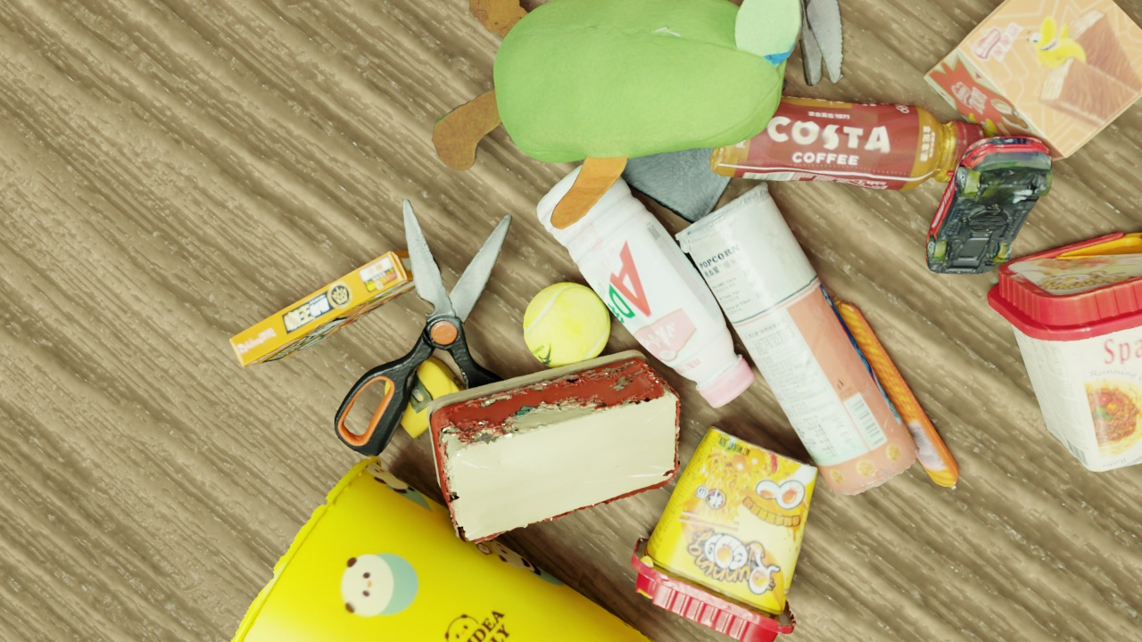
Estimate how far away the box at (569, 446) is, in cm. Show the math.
Opposite edges: (437, 477), (680, 403)
Real size across the view ≈ 17.6 cm
Apparent size = √((680 - 437)² + (477 - 403)²) = 254 px
Focal length ≈ 820 px
Depth = focal length × real size / apparent size = 820 × 17.6 / 254 = 56.8 cm
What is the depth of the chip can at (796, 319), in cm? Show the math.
Opposite edges: (719, 209), (879, 486)
Real size across the view ≈ 22.3 cm
Apparent size = √((879 - 719)² + (486 - 209)²) = 320 px
Depth = focal length × real size / apparent size = 820 × 22.3 / 320 = 57.1 cm
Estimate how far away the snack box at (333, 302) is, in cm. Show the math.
Opposite edges: (236, 358), (410, 263)
Real size across the view ≈ 15.5 cm
Apparent size = √((410 - 236)² + (358 - 263)²) = 198 px
Depth = focal length × real size / apparent size = 820 × 15.5 / 198 = 64.2 cm
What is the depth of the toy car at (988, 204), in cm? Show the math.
Opposite edges: (1025, 137), (950, 273)
Real size across the view ≈ 10.1 cm
Apparent size = √((1025 - 950)² + (273 - 137)²) = 155 px
Depth = focal length × real size / apparent size = 820 × 10.1 / 155 = 53.4 cm
